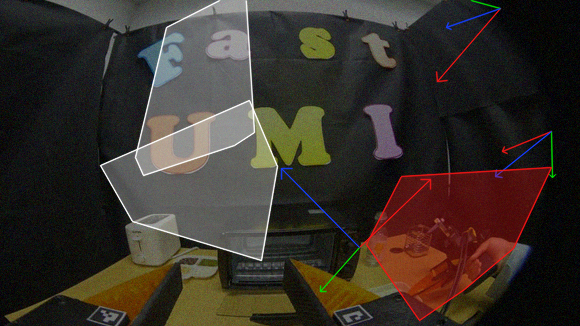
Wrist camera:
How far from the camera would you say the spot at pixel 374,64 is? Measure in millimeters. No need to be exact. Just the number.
973

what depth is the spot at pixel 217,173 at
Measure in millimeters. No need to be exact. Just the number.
823

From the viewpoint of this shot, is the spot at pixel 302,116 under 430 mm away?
Nope

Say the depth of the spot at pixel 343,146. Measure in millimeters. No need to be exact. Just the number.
904

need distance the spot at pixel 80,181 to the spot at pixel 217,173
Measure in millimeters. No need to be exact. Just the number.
576

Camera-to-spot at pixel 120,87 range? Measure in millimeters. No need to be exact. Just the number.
723

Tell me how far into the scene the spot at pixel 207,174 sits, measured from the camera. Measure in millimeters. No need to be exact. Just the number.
815

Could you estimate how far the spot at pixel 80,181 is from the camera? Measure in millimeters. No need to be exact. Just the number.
533

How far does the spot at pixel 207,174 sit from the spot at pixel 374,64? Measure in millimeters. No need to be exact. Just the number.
1032

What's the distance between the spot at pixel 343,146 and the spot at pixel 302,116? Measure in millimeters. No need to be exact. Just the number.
220

